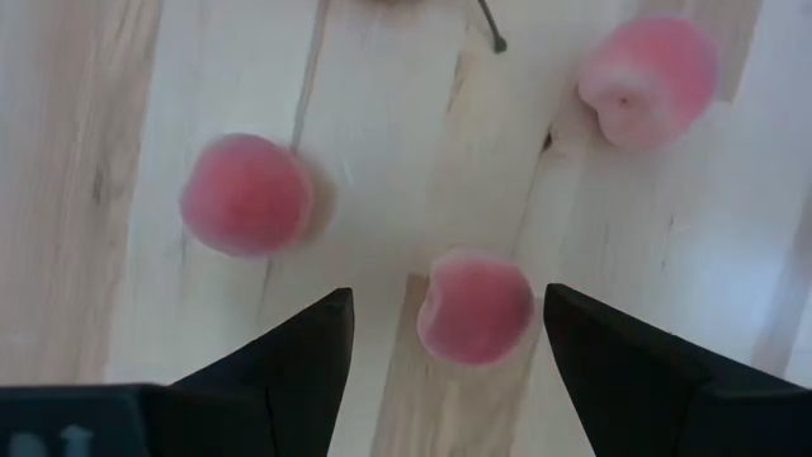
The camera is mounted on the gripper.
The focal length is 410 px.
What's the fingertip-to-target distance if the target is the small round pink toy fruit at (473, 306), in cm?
Something like 0.7 cm.
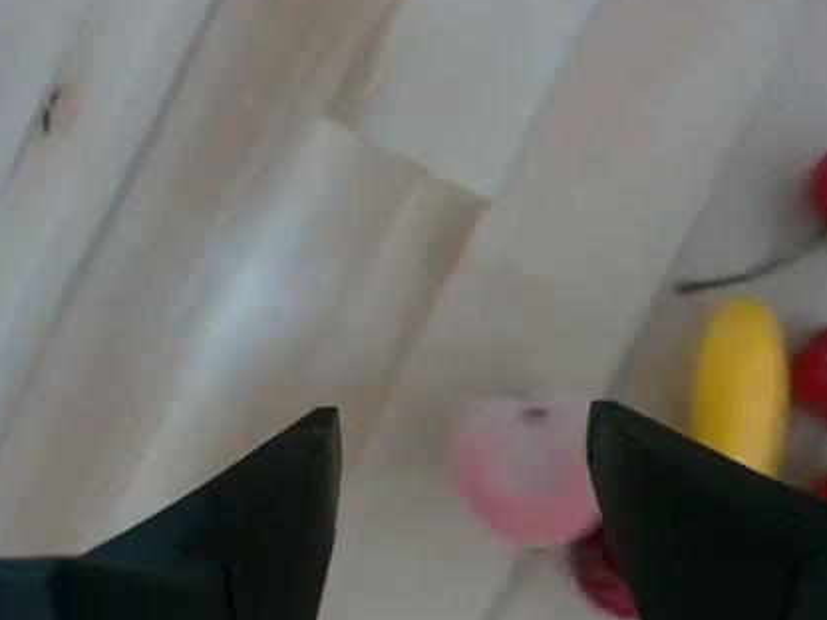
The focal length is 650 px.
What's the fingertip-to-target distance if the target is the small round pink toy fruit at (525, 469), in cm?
Something like 1.9 cm.
